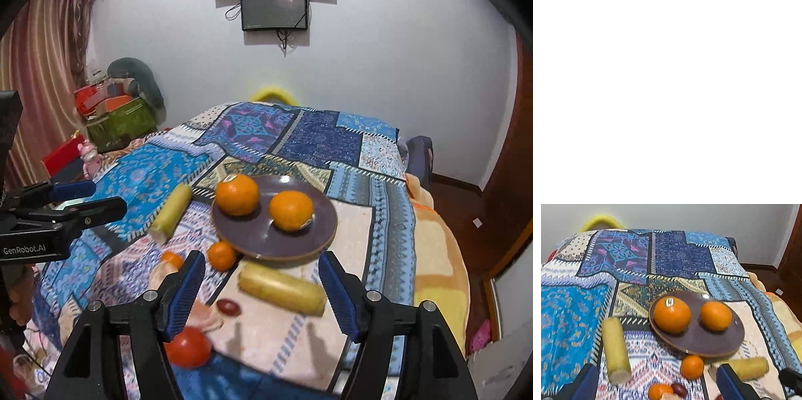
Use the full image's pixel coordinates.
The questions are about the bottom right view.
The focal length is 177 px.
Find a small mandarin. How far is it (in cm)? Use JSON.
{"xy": [691, 366], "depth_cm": 25.3}
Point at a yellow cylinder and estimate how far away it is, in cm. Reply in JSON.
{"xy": [750, 368], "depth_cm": 25.2}
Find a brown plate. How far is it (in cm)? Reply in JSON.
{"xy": [715, 346], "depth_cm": 30.0}
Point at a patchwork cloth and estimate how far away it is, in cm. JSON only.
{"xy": [551, 323], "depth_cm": 27.4}
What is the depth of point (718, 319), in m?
0.31
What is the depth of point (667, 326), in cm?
29.1
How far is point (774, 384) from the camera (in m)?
0.26
